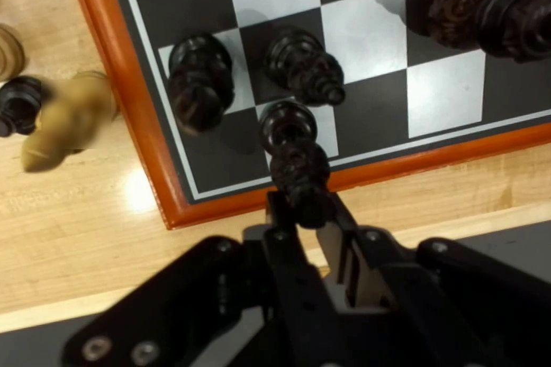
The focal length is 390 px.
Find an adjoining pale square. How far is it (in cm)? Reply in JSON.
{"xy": [444, 92], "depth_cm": 20.4}
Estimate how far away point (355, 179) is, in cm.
23.2
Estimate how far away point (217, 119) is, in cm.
12.3
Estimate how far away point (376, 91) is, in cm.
20.3
